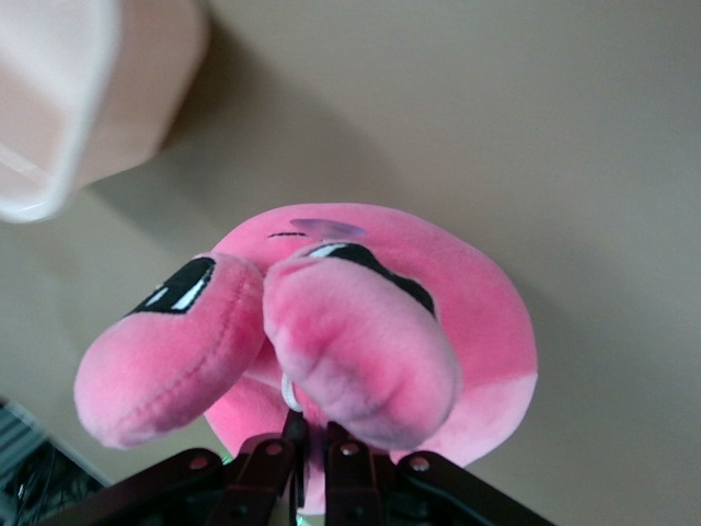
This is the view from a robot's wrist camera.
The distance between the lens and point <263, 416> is 146 mm.
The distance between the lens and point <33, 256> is 561 mm.
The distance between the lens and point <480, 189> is 372 mm.
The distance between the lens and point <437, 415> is 94 mm.
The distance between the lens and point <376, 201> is 402 mm.
